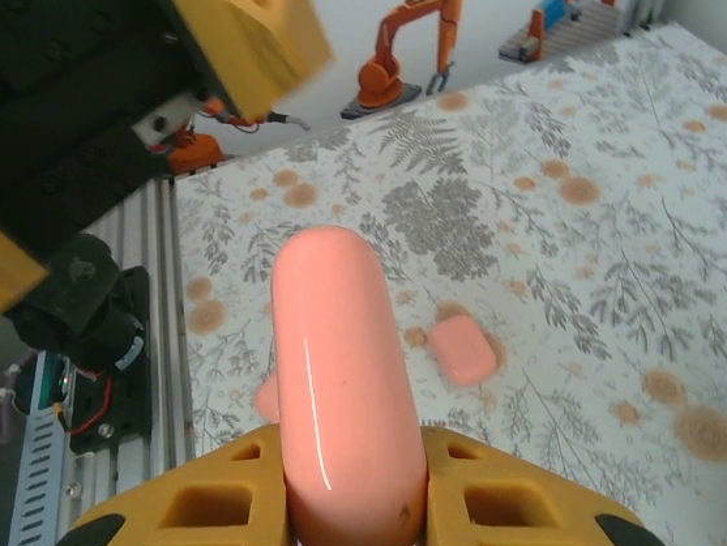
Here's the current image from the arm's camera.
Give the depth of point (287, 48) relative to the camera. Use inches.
Approx. 4.7in
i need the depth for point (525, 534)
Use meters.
Approx. 0.061m
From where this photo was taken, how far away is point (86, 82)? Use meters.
Approx. 0.158m
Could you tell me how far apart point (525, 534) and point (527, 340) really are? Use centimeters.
Approx. 40.4cm
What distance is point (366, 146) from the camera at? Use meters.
Approx. 0.641m
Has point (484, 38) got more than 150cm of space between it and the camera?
No
